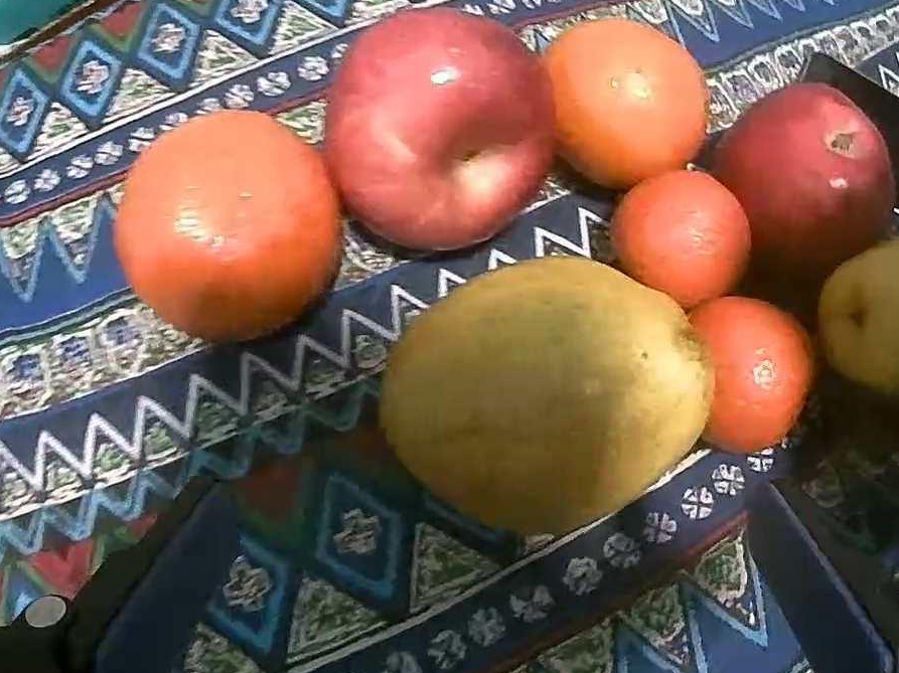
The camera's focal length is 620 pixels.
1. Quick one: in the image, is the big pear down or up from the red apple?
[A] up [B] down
[B]
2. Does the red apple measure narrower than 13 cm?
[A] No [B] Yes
[B]
